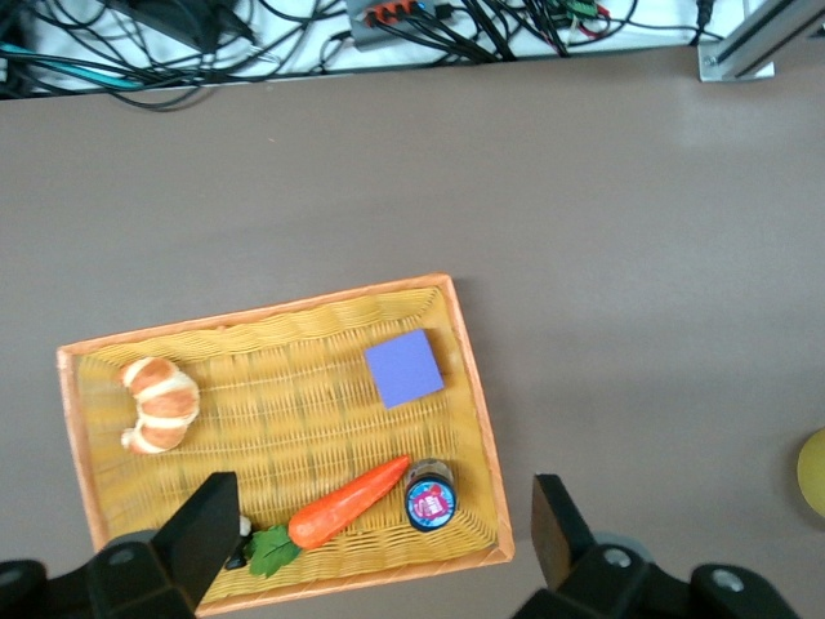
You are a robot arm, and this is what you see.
Operator: the croissant less than 20cm from the end effector fingertips
Answer yes or no.
Robot: no
Operator: Give me the fingertip distance to the basket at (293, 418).
Robot: 39.6cm
